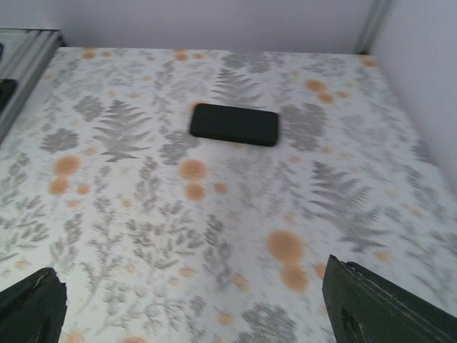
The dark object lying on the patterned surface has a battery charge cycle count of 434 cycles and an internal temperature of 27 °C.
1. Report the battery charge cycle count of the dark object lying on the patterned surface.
Its battery charge cycle count is 434 cycles.
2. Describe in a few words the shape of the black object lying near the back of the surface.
Flat rectangle with rounded corners
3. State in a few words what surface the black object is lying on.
A white botanical-patterned cloth or sheet
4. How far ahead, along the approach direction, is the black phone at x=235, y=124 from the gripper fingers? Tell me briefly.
43.3 cm ahead.
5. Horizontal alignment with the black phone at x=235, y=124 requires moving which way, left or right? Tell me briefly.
From what I can see, right.
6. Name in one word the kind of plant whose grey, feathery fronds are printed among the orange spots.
Fern
